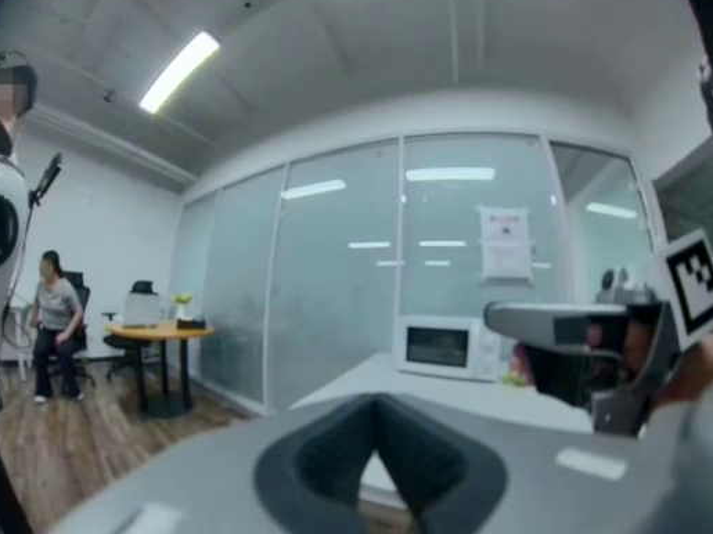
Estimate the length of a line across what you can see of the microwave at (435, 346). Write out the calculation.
Physical size ≈ 42.8 cm
Edges: (395, 344), (500, 351)
Apparent size = √((500 − 395)² + (351 − 344)²) = 105 px
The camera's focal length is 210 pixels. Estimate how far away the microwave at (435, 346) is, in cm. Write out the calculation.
Depth = focal length × physical size / apparent size = 210 × 42.8 / 105 = 85.6 cm
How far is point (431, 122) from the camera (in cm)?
133.7
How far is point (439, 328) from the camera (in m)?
0.825
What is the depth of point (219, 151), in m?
2.160
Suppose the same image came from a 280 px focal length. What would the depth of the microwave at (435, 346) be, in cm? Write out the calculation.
Depth = focal length × physical size / apparent size = 280 × 42.8 / 105 = 114.1 cm
